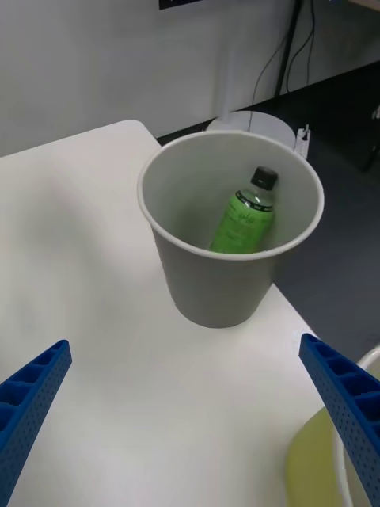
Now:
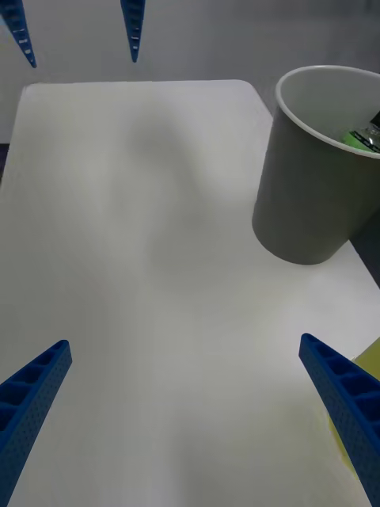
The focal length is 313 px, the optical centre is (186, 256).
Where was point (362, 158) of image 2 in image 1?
[236, 261]
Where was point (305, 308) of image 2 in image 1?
[238, 378]
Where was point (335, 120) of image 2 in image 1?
[218, 178]
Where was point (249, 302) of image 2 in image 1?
[181, 390]
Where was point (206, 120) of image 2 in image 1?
[102, 178]
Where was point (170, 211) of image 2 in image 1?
[81, 304]
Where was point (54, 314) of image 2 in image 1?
out of view
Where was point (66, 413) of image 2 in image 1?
out of view
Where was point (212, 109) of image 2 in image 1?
[107, 162]
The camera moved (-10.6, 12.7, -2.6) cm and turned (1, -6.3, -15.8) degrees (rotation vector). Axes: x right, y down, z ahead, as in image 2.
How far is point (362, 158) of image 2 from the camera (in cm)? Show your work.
Same point in image 1: (236, 261)
Lens distortion: small
Corrected for the turn = (236, 261) rotated by (-1, 6.3, 15.8) degrees = (268, 285)
Shift in y = 285 − 158 = 127 px
Pixels from centre = 285 − 256 = 29 px
Depth = (focal length × move down − pixels from centre × move ahead) ÷ shift = (313 × 12.7 − 29 × (-2.6)) ÷ 127 = (3975.1 − (-75.4)) ÷ 127 = 4050.5 ÷ 127 = 31.9 cm
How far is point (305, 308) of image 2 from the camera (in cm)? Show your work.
Same point in image 1: (238, 378)
Lens distortion: small
Corrected for the turn = (238, 378) rotated by (-1, 6.3, 15.8) degrees = (237, 401)
Shift in y = 401 − 308 = 93 px
Pixels from centre = 401 − 256 = 145 px
Depth = (focal length × move down − pixels from centre × move ahead) ÷ shift = (313 × 12.7 − 145 × (-2.6)) ÷ 93 = (3975.1 − (-377)) ÷ 93 = 4352.1 ÷ 93 = 46.8 cm
